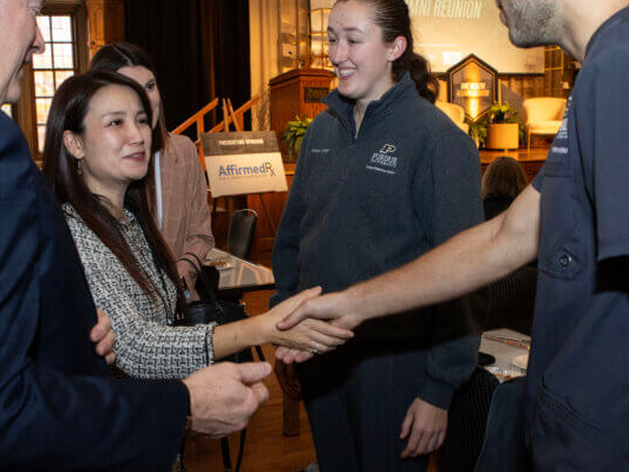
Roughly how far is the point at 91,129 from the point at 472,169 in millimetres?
1044

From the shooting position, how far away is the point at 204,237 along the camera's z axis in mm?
3383

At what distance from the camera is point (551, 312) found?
1056mm

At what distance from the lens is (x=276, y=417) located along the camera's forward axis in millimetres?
4019

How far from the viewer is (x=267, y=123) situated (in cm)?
1138

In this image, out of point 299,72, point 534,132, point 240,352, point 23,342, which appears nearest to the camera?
point 23,342

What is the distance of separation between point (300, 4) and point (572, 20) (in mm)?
11273

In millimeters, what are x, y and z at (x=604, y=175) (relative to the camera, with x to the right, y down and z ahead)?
(341, -72, 861)

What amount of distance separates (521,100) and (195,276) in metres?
11.3

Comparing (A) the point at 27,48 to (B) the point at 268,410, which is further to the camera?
(B) the point at 268,410

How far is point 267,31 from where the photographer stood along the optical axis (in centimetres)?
1163

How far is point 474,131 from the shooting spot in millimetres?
11091

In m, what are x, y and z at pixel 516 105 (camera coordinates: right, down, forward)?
(3.61, -2.34, 13.09)

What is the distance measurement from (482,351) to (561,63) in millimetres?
12883

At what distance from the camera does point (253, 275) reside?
3.58 meters

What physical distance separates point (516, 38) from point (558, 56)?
1387 centimetres

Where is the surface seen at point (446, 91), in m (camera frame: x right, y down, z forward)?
(2.23, -2.45, 12.35)

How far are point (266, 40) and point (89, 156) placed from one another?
33.0 ft

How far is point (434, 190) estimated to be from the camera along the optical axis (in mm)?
1948

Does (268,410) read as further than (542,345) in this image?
Yes

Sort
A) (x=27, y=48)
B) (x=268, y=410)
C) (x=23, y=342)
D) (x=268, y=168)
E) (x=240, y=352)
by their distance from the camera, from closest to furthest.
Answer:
(x=23, y=342)
(x=27, y=48)
(x=240, y=352)
(x=268, y=410)
(x=268, y=168)

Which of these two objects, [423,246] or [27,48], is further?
[423,246]

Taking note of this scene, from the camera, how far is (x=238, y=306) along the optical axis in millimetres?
2002
